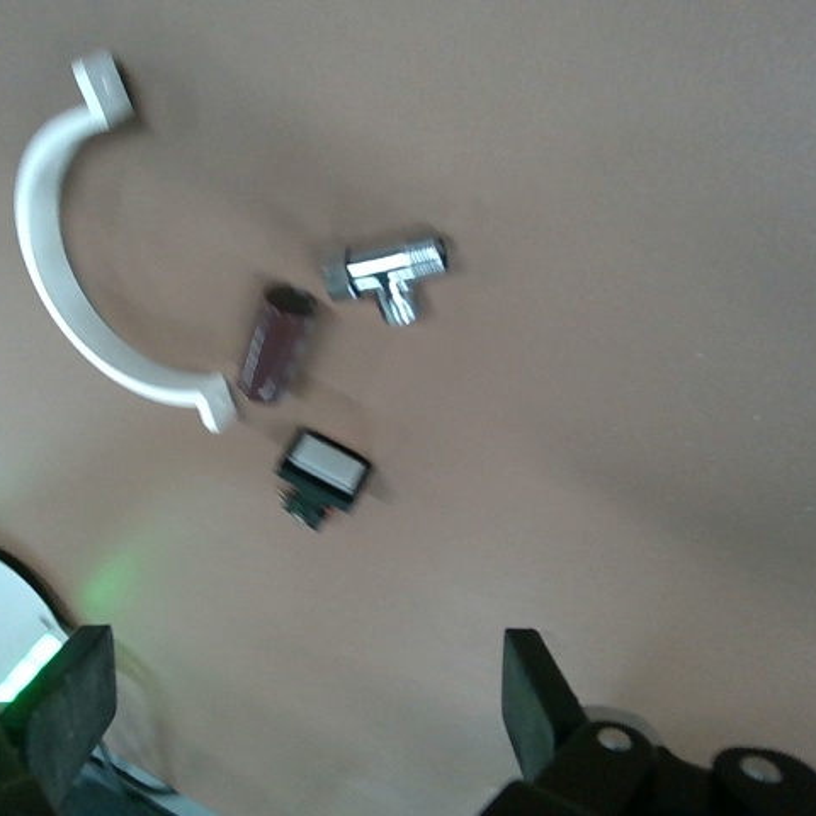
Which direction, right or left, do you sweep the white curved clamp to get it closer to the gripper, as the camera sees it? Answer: right
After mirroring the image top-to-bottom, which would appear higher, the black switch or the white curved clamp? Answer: the black switch
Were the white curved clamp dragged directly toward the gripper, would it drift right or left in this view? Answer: right
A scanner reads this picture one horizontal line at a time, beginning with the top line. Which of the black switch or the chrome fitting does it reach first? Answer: the chrome fitting
